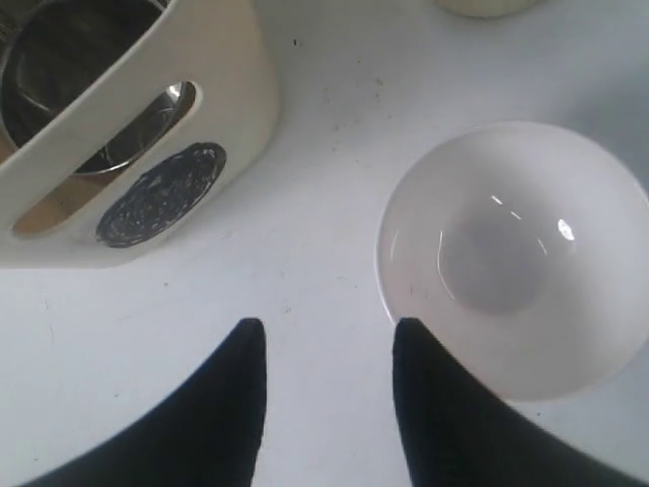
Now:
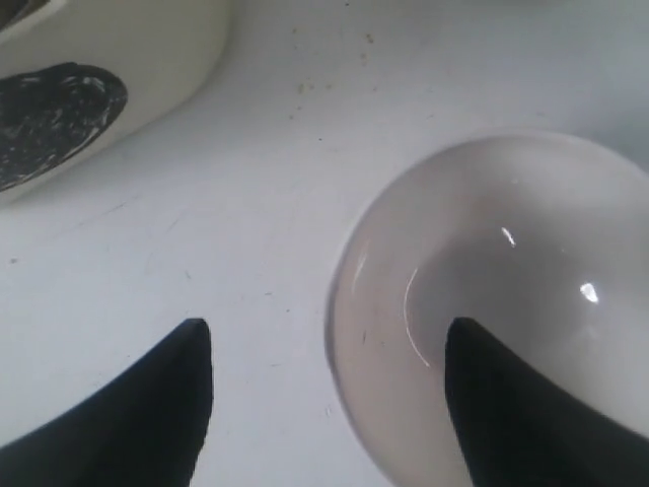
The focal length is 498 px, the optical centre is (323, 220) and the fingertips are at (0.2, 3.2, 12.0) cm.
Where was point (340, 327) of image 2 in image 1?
[391, 286]
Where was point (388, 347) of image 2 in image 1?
[430, 295]
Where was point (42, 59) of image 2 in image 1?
[183, 144]
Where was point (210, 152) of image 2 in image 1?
[282, 186]
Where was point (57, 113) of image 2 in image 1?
[189, 175]
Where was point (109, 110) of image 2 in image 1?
[216, 168]
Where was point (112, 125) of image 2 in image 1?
[218, 178]
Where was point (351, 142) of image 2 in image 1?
[377, 157]
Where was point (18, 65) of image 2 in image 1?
[171, 150]
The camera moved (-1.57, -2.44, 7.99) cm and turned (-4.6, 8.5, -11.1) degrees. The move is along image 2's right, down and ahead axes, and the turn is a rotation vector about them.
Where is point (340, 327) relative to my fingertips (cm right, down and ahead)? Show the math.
In image 1: (391, 286)
Lens distortion: small
Corrected for the turn = (391, 286) rotated by (4.6, -8.5, 11.1) degrees = (307, 250)
Shift in y = 250 - 327 = -77 px
Pixels from centre = 250 - 220 = 30 px
Depth = (focal length * move down - pixels from centre * move ahead) / shift = (498 * (-2.44) - 30 * 7.99) / (-77) = (-1215.12 - 239.7) / (-77) = -1454.82 / (-77) = 18.9 cm
Right of the camera = (x - centre x) * depth / focal length = (340 - 323) * 18.9 / 498 = 0.6 cm
Down from the camera = (y - centre y) * depth / focal length = (327 - 220) * 18.9 / 498 = 4.1 cm
From the fingertips = (right, down, depth) - fingertips = (0.6, 4.1, 18.9) - (0.2, 3.2, 12.0) = (0.4, 0.9, 6.9) cm
Between the fingers? no
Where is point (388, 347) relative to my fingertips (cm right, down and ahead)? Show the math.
In image 1: (430, 295)
Lens distortion: small
Corrected for the turn = (430, 295) rotated by (4.6, -8.5, 11.1) degrees = (342, 265)
Shift in y = 265 - 347 = -82 px
Pixels from centre = 265 - 220 = 45 px
Depth = (focal length * move down - pixels from centre * move ahead) / shift = (498 * (-2.44) - 45 * 7.99) / (-82) = (-1215.12 - 359.55) / (-82) = -1574.67 / (-82) = 19.2 cm
Right of the camera = (x - centre x) * depth / focal length = (388 - 323) * 19.2 / 498 = 2.5 cm
Down from the camera = (y - centre y) * depth / focal length = (347 - 220) * 19.2 / 498 = 4.9 cm
From the fingertips = (right, down, depth) - fingertips = (2.5, 4.9, 19.2) - (0.2, 3.2, 12.0) = (2.3, 1.7, 7.2) cm
Between the fingers? no
